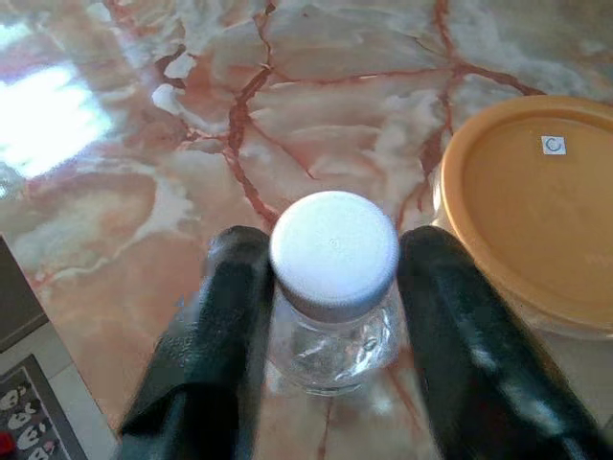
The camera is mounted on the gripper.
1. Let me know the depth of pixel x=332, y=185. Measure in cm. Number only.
25.7
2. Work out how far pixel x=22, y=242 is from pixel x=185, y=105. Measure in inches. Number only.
5.7
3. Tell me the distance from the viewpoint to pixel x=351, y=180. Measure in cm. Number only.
25.8
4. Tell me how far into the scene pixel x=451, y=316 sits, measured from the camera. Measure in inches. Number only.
2.7
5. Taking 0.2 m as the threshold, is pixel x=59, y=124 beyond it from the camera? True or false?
True.
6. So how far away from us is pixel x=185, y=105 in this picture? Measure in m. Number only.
0.297
